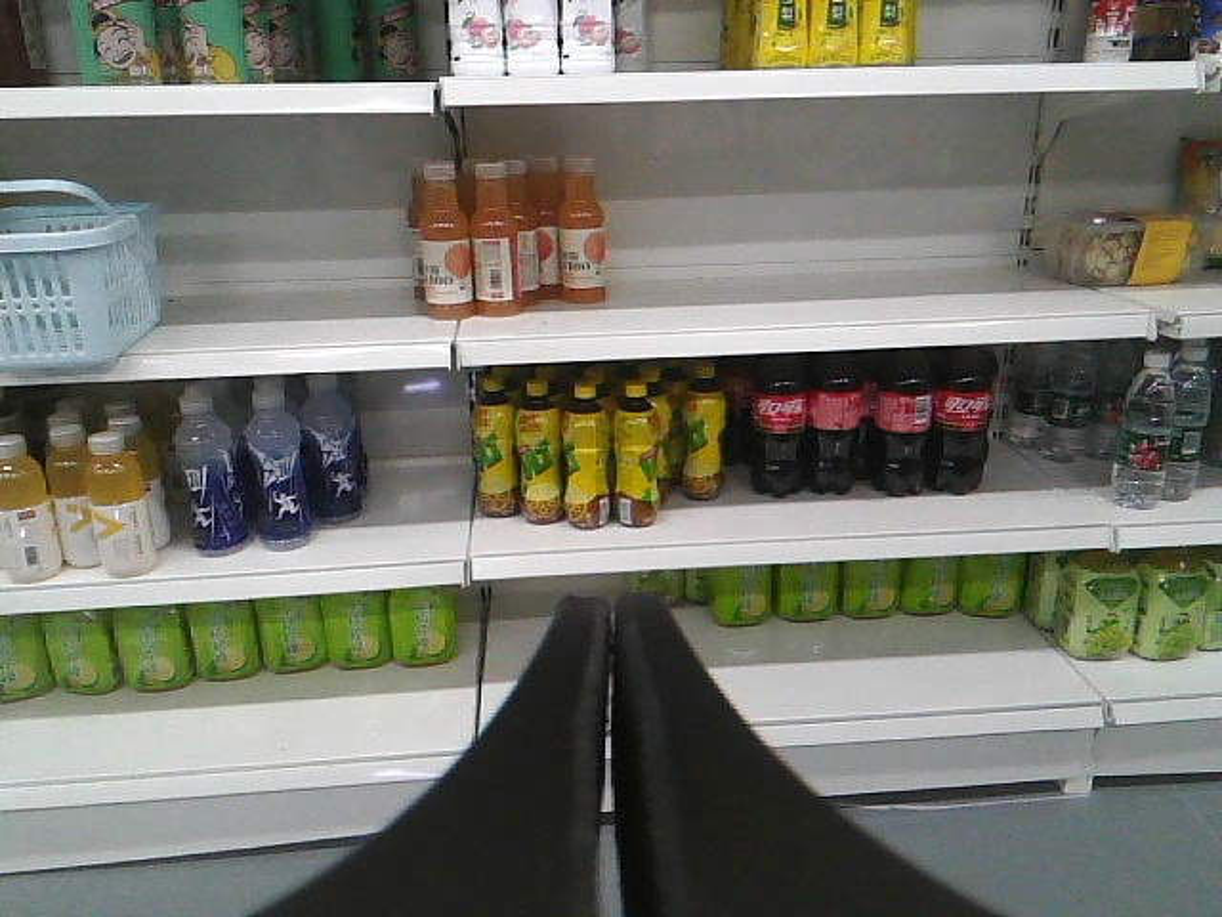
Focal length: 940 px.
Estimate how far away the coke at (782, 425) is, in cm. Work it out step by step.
Physical span: about 7.4 cm
Opposite edges: (752, 425), (803, 426)
Span in pixels = sqrt((803 - 752)^2 + (426 - 425)^2) = 51 px
Distance from the camera = focal length * physical span / span in pixels = 940 * 7.4 / 51 = 136.4 cm
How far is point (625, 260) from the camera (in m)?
1.48
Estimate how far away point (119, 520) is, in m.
1.19
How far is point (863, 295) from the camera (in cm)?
134.4
